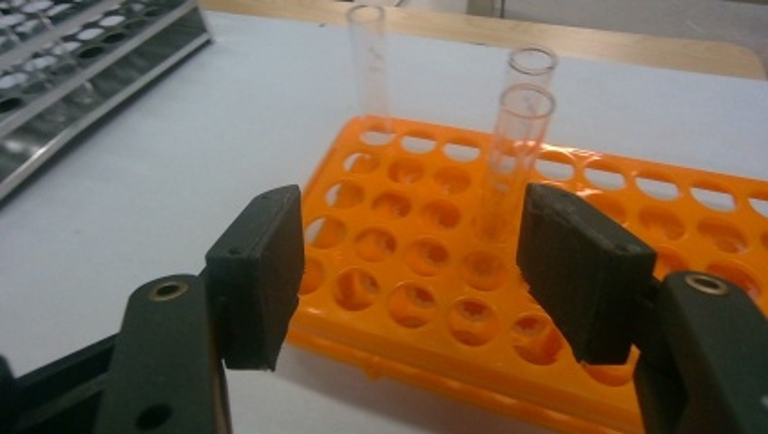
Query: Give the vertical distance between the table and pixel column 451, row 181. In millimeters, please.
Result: 46 millimetres
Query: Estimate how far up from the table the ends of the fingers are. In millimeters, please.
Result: 91 millimetres
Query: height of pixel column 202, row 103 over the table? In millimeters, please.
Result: 0 millimetres
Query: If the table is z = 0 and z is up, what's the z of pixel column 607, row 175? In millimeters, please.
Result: 42 millimetres
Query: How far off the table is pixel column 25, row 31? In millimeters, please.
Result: 73 millimetres
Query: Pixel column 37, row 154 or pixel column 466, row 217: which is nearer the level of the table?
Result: Pixel column 37, row 154
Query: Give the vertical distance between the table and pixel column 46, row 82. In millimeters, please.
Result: 46 millimetres
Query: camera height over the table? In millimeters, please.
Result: 183 millimetres
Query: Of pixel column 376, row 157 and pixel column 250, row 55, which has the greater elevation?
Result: Pixel column 376, row 157
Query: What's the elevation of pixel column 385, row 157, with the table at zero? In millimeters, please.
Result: 48 millimetres
